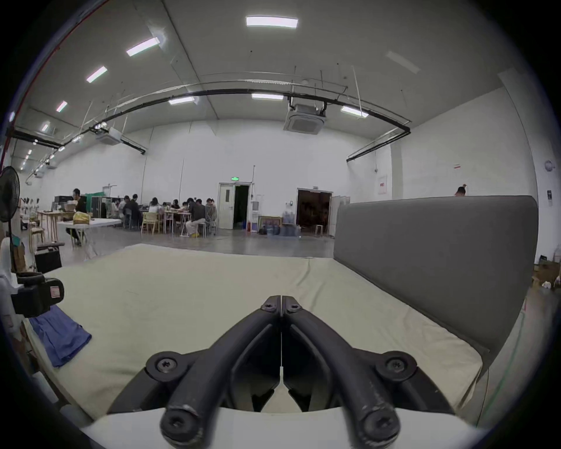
Query: Which is the closer of the two, pixel column 297, row 209 or pixel column 138, row 226?
[1] pixel column 138, row 226 [2] pixel column 297, row 209
Result: 1
Query: I need to know which of pixel column 199, row 214 and pixel column 356, row 200 is farther from the camera.
[1] pixel column 199, row 214 [2] pixel column 356, row 200
Result: 2
Query: Distance, pixel column 199, row 214 to pixel column 249, row 121?
[1] 3.3 m [2] 5.2 m
Result: 2
Query: depth of pixel column 249, row 121
[1] 4.5 m [2] 6.9 m [3] 2.0 m [4] 3.0 m
Result: 2
Query: How far back from the lens is pixel column 336, row 156?
[1] 15.0 m [2] 7.4 m [3] 30.6 m
Result: 2
Query: Quick one: depth of pixel column 235, row 143?
[1] 10.6 m [2] 16.2 m [3] 6.9 m
Result: 3
